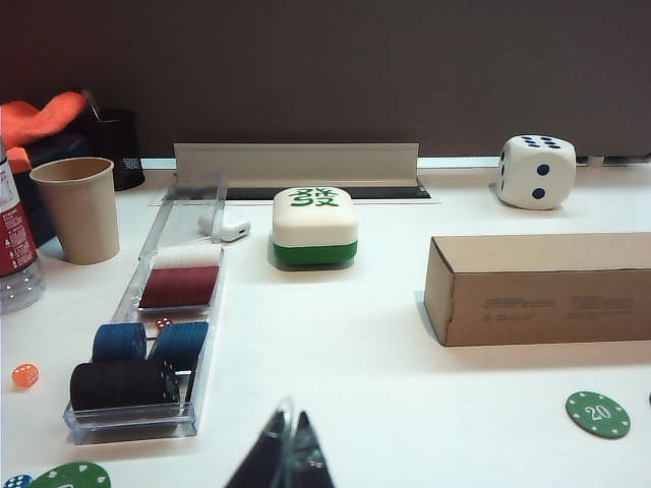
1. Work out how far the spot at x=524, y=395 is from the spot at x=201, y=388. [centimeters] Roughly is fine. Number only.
22
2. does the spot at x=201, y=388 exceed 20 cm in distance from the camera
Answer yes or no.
Yes
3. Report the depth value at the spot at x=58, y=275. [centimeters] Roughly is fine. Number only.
46
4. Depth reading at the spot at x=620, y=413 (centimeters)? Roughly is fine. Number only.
31
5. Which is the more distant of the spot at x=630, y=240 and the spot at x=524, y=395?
spot at x=630, y=240
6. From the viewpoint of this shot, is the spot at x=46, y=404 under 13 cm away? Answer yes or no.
No
